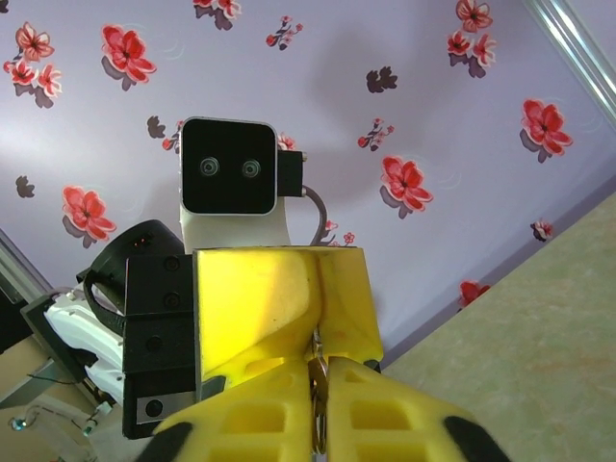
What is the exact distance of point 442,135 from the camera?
2.255 ft

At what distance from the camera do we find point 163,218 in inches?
27.41

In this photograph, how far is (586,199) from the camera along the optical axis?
2.281ft

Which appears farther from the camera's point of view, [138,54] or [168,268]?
[138,54]

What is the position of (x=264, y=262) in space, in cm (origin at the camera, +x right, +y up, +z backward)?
(-1.1, -0.7, -8.9)

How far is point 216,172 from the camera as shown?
163 millimetres

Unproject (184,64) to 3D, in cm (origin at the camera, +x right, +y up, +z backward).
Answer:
(-22.9, 30.4, -67.5)

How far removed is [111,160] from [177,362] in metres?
0.656

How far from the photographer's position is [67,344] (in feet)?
1.282

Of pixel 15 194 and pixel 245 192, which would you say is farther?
pixel 15 194

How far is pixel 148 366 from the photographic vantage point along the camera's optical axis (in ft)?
0.450

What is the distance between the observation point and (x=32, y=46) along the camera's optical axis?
669 mm

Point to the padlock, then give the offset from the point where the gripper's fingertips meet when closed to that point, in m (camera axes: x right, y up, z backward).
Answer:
[319,377], offset (0.000, 0.005, 0.013)

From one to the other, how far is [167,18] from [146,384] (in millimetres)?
717

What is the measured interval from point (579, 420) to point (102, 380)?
18.80 inches

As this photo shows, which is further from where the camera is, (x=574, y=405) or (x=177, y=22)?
(x=177, y=22)

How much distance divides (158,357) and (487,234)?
68.6 centimetres

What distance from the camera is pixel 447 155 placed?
0.690 meters
